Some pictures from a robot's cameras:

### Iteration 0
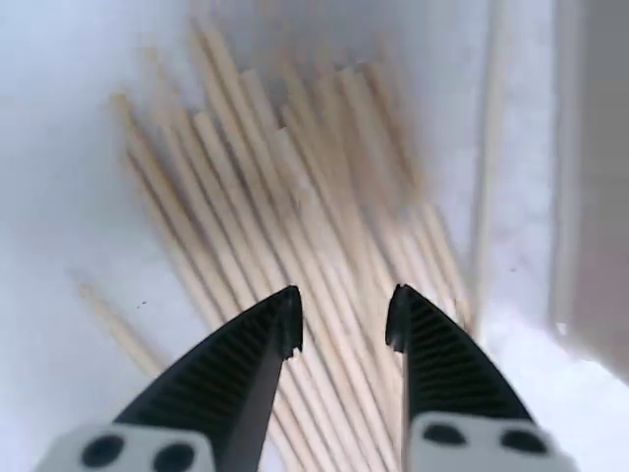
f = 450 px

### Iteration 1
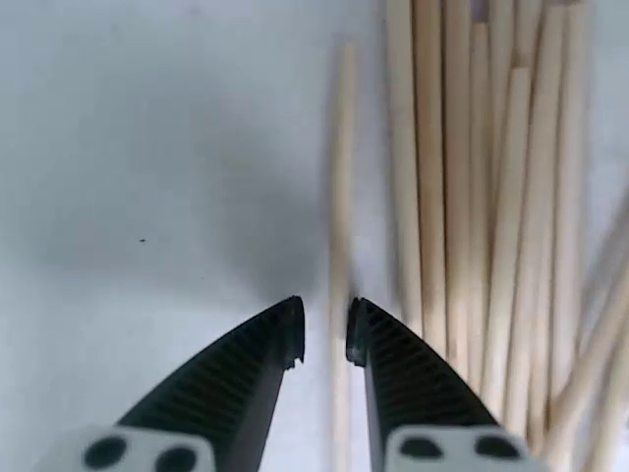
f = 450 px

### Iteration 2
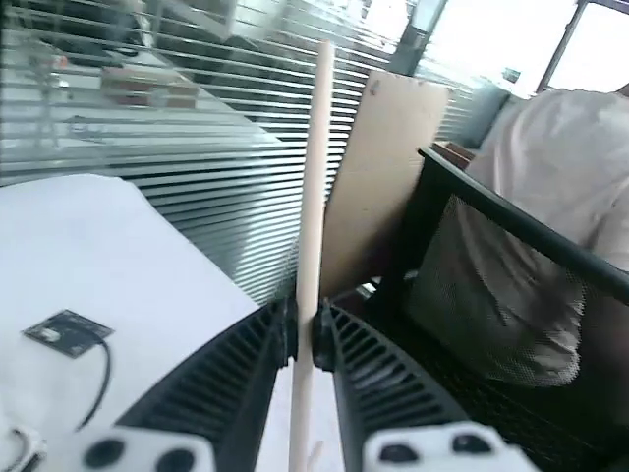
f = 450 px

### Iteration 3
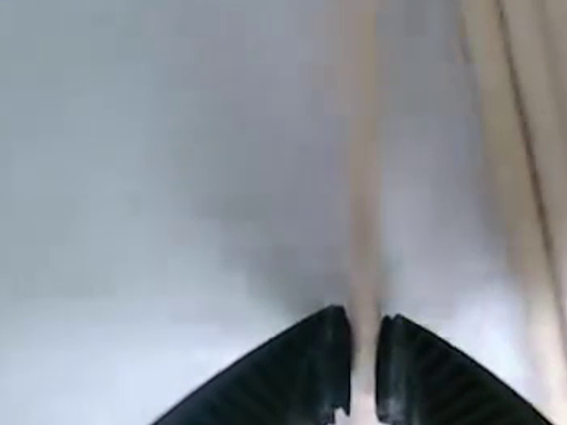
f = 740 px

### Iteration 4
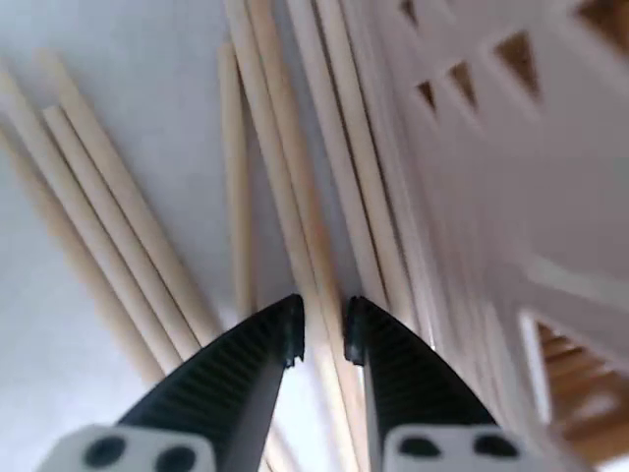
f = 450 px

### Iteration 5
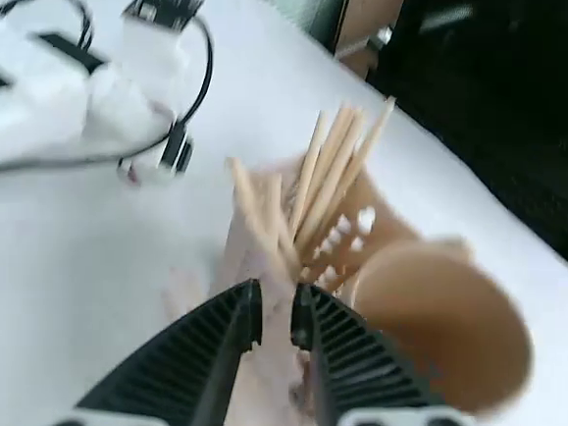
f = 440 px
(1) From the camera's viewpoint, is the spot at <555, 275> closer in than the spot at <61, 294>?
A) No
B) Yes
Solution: A)
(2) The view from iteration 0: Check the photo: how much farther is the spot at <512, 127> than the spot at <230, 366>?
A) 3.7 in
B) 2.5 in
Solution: B)
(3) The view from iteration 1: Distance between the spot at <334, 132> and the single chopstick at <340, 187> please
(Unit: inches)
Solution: 0.6 in
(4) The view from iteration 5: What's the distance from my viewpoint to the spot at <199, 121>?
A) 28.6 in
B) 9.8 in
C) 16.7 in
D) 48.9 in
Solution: C)
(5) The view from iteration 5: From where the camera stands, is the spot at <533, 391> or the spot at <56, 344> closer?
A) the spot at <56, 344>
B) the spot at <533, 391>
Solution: A)
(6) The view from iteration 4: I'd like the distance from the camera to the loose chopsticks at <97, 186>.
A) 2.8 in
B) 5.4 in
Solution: B)
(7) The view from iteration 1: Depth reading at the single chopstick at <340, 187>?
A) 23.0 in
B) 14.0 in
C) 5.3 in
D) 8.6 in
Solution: C)
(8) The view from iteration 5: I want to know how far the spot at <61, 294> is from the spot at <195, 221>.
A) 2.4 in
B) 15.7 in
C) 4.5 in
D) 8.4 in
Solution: C)
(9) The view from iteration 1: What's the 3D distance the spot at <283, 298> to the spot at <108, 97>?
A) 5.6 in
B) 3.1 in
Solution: B)
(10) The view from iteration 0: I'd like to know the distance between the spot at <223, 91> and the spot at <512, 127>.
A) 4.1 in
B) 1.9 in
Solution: A)
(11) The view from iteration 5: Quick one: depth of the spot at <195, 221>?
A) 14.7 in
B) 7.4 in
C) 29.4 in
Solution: A)
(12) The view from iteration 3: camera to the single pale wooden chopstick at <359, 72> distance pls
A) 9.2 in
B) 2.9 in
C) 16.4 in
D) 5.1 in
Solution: D)
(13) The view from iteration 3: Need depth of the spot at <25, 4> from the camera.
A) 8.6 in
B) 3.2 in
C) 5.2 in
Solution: C)
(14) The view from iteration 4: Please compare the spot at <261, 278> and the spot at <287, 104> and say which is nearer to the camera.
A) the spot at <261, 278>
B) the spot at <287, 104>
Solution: B)
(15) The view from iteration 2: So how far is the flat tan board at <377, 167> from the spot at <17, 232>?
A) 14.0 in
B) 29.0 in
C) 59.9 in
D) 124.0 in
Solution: B)
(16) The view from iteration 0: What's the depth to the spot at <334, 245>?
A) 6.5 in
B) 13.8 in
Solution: A)
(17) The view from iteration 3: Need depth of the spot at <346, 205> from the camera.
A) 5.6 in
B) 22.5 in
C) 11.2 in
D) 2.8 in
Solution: A)
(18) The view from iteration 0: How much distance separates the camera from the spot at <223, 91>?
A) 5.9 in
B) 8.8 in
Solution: A)
